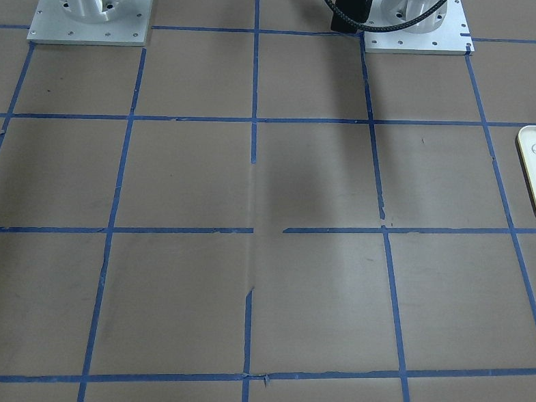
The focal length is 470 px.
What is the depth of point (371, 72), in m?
1.045
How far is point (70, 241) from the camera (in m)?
0.828
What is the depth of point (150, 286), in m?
0.797
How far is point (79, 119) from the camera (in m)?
0.948
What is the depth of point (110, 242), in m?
0.828
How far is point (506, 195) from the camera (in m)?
0.909
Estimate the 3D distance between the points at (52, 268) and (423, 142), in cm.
72.3
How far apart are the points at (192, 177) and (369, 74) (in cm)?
44.4
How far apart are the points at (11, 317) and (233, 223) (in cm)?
38.4
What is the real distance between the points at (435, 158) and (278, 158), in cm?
31.1
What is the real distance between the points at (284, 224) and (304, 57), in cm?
39.5
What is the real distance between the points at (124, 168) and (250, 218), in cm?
26.2
